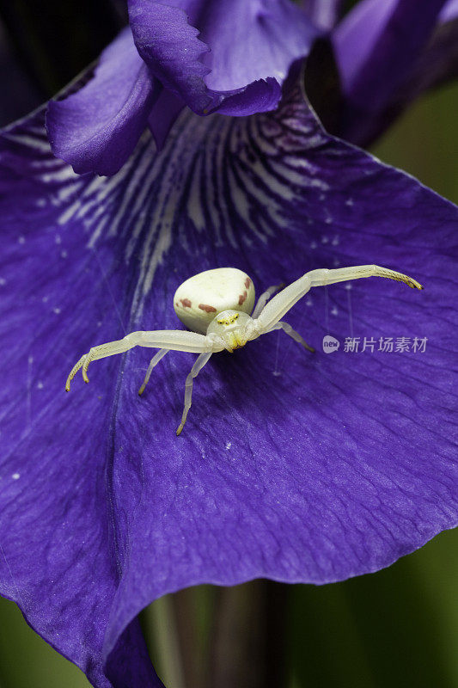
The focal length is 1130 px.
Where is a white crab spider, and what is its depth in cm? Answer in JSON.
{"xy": [228, 316], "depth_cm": 8.0}
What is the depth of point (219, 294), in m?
0.08
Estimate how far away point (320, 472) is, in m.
0.08
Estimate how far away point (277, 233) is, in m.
0.09
